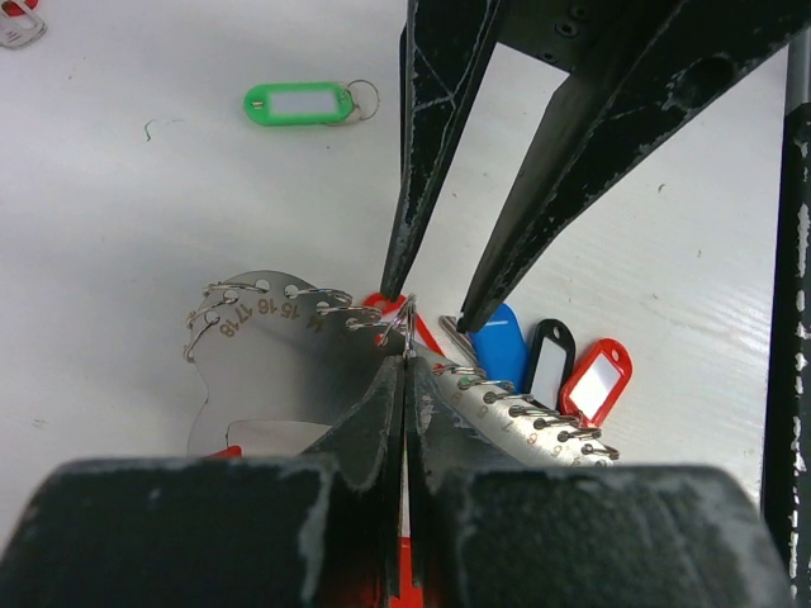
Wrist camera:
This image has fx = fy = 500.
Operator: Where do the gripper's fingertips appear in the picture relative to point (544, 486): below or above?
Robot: above
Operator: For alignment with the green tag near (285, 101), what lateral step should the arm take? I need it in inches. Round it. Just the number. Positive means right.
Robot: -2
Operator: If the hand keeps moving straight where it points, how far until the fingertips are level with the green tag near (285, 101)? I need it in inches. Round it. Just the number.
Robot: 5
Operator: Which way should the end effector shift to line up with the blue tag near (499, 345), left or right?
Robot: right
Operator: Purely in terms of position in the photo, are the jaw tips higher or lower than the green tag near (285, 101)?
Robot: lower
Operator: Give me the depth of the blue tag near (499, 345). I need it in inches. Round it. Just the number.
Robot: 8
